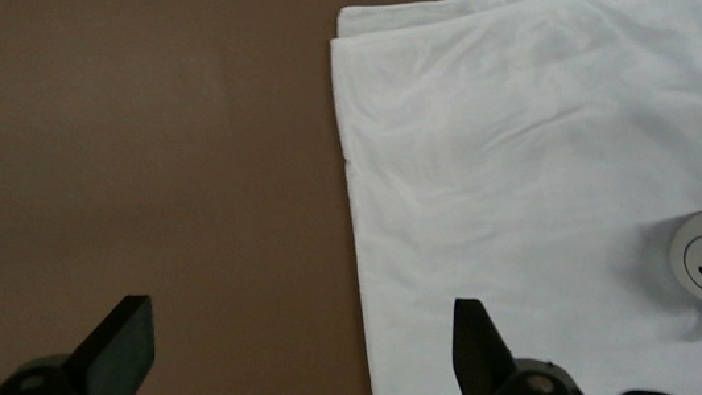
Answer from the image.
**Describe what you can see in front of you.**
A folded white fabric lies on a plain brown surface, covering most of the right side of the view. A round white object with a dark curved line on it is partly visible at the right edge. The two dark fingers of my gripper are open at the bottom.

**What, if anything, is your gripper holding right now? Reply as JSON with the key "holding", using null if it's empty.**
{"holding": null}

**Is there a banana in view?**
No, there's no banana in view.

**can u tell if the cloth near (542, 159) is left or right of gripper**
right

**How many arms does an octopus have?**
An octopus has eight arms.

